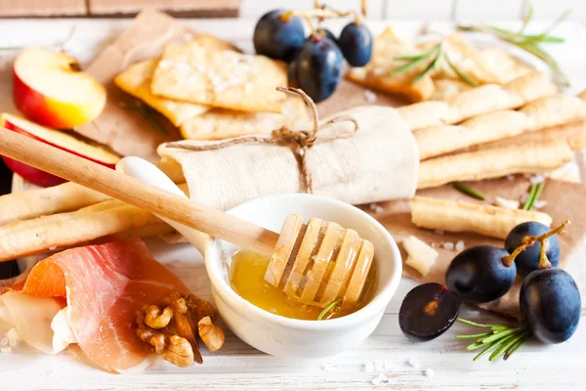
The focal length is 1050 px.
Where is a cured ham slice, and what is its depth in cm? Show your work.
Position in the image: (104, 297)
Opposite edges: (47, 258), (148, 350)
Apparent size = sqrt((148 - 47)^2 + (350 - 258)^2) = 137 px
Real size ≈ 5.5 cm
Depth = focal length * real size / apparent size = 1050 * 5.5 / 137 = 42.2 cm
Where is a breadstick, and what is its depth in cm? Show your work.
Position in the image: (478, 101)
Opposite edges: (405, 120), (552, 83)
Apparent size = sqrt((552 - 405)^2 + (120 - 83)^2) = 152 px
Real size ≈ 7.5 cm
Depth = focal length * real size / apparent size = 1050 * 7.5 / 152 = 51.8 cm
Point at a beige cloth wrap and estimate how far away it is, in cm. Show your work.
Position in the image: (324, 160)
Opposite edges: (184, 174), (418, 152)
Apparent size = sqrt((418 - 184)^2 + (174 - 152)^2) = 235 px
Real size ≈ 10.6 cm
Depth = focal length * real size / apparent size = 1050 * 10.6 / 235 = 47.4 cm
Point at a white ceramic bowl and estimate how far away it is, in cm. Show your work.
Position in the image: (272, 324)
Opposite edges: (118, 167), (380, 320)
Apparent size = sqrt((380 - 118)^2 + (320 - 167)^2) = 303 px
Real size ≈ 11.8 cm
Depth = focal length * real size / apparent size = 1050 * 11.8 / 303 = 40.9 cm
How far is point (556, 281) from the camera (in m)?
0.42
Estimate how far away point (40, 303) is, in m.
0.42
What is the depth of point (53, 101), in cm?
50.1
